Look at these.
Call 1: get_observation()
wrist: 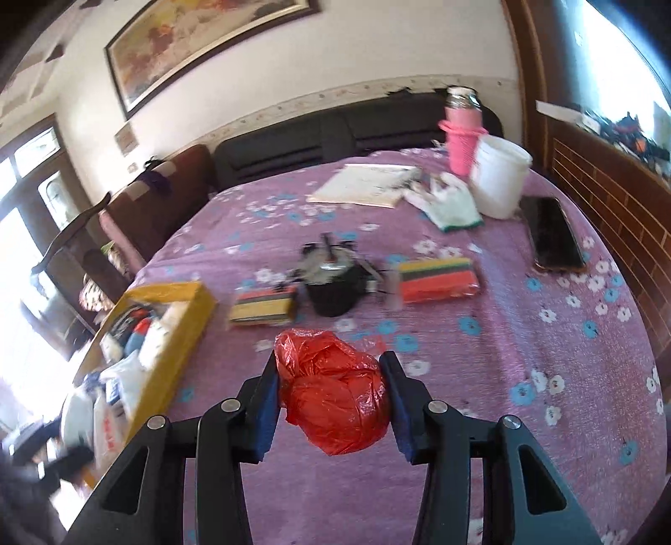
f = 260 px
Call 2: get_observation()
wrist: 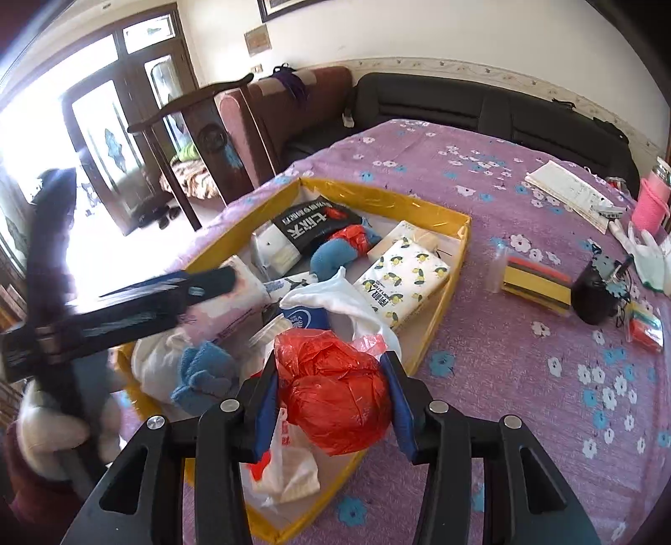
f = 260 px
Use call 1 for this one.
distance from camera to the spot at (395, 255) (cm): 31
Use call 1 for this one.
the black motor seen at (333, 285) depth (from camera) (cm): 24
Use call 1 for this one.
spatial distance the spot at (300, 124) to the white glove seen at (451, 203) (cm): 138
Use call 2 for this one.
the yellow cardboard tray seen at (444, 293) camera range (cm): 17
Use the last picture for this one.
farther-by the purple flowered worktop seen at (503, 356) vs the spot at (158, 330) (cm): 7
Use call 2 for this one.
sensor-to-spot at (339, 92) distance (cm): 134
